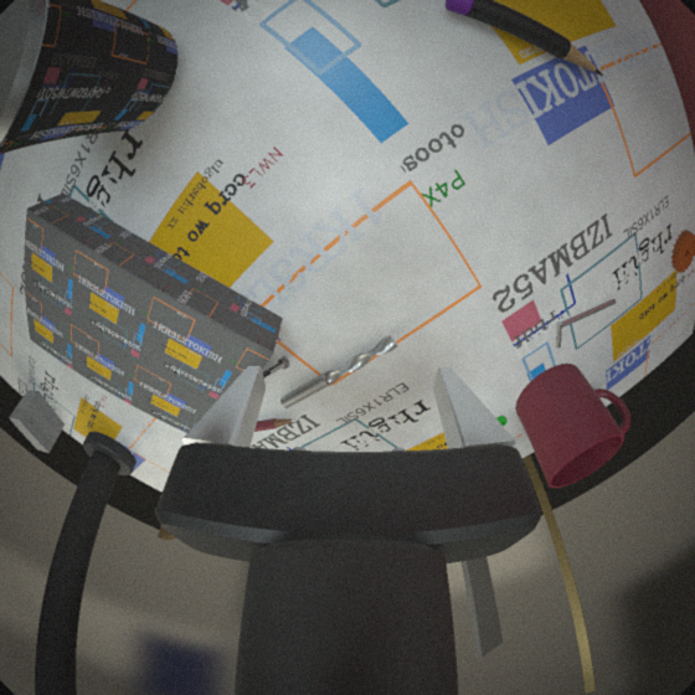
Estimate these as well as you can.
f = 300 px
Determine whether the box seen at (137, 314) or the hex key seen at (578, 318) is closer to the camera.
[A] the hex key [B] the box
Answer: [B] the box
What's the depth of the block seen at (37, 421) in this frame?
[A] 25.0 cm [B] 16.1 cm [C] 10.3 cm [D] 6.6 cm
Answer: [A] 25.0 cm
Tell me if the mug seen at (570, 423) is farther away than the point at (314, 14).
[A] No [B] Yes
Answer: [B] Yes
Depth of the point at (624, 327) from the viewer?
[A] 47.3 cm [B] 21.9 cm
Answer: [B] 21.9 cm
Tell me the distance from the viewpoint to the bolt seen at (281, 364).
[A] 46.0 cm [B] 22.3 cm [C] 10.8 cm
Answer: [B] 22.3 cm
